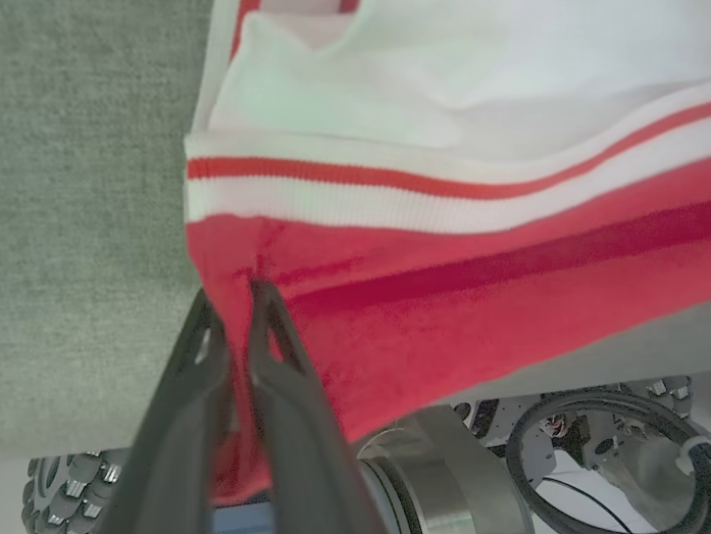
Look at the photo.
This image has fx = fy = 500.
Point (19, 176) is at a depth of 10.1 cm.
In this image, the depth of point (74, 328) is roughly 12.6 cm.
The actual distance between point (74, 328) and point (92, 82) is close to 6.8 cm.
The depth of point (165, 51) is 9.4 cm.
Measured in 3D, the distance from point (165, 51) to point (191, 77) is 0.7 cm.
In the real scene, point (19, 176) and point (184, 5) are separated by 5.4 cm, point to point.
From the viewpoint of this photo, point (4, 172) is 9.9 cm away.
The camera sees point (92, 82) at a depth of 9.3 cm.
